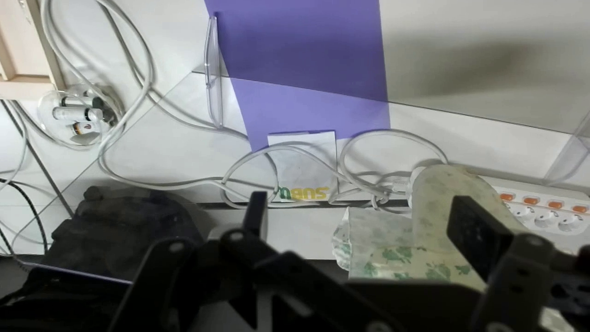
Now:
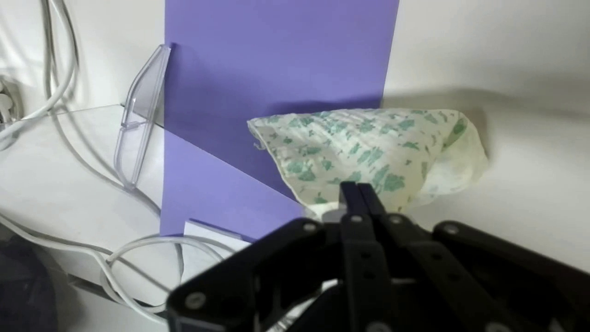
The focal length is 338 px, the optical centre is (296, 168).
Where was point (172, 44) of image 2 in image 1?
[215, 13]
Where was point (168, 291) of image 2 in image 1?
[272, 188]
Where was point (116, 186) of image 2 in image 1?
[211, 130]
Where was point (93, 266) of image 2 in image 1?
[213, 190]
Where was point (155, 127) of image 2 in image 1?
[222, 79]
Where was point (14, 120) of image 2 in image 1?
[120, 111]
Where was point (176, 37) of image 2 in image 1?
[216, 7]
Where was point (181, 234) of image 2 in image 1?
[267, 145]
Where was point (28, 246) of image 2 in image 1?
[162, 194]
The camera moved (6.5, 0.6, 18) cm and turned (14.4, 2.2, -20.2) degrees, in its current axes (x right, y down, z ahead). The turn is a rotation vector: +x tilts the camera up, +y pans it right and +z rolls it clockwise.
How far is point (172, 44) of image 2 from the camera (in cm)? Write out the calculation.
Same point in image 1: (215, 13)
Lens distortion: small
Corrected for the turn = (215, 13) rotated by (-14.4, -2.2, 20.2) degrees = (249, 86)
Disparity in x = 249 - 172 = 77 px
Pixels from centre = 249 - 296 = -47 px
Depth = (focal length * move right - pixels from centre * move ahead) / disparity = (338 * 6.5 - (-47) * 18) / 77 = (2197 - (-846)) / 77 = 3043 / 77 = 39.5 cm
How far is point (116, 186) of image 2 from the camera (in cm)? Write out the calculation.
Same point in image 1: (211, 130)
Lens distortion: small
Corrected for the turn = (211, 130) rotated by (-14.4, -2.2, 20.2) degrees = (202, 184)
Disparity in x = 202 - 116 = 86 px
Pixels from centre = 202 - 296 = -94 px
Depth = (focal length * move right - pixels from centre * move ahead) / disparity = (338 * 6.5 - (-94) * 18) / 86 = (2197 - (-1692)) / 86 = 3889 / 86 = 45.2 cm
